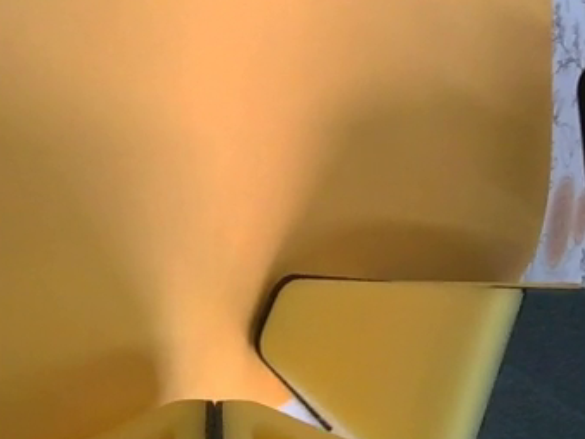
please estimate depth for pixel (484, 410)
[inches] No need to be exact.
I'd say 4 inches.
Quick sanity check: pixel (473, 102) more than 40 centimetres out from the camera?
No
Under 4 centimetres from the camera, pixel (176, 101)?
No
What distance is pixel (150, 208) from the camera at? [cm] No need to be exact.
10 centimetres.
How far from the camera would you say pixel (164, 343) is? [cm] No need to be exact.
About 10 centimetres from the camera.
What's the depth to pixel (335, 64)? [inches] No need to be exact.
Depth: 5 inches.
